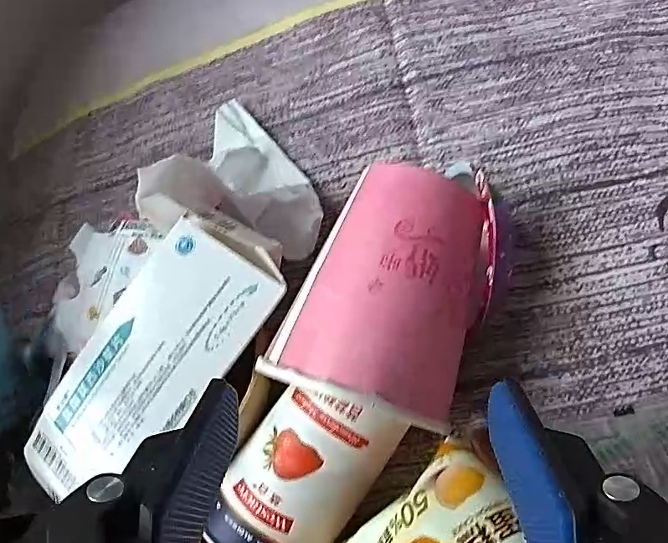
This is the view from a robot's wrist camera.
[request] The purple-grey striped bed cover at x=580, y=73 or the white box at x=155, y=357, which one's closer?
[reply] the white box
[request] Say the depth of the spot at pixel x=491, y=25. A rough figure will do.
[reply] 26 cm
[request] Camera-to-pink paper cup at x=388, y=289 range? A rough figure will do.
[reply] 17 cm
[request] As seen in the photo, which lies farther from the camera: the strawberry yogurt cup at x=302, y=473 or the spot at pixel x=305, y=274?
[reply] the spot at pixel x=305, y=274
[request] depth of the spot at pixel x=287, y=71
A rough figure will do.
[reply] 31 cm
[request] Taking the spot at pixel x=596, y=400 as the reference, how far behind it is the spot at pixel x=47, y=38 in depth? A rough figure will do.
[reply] 34 cm
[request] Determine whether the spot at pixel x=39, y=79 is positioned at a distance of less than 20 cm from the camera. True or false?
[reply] false
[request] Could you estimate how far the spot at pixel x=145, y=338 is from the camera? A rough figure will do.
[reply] 20 cm
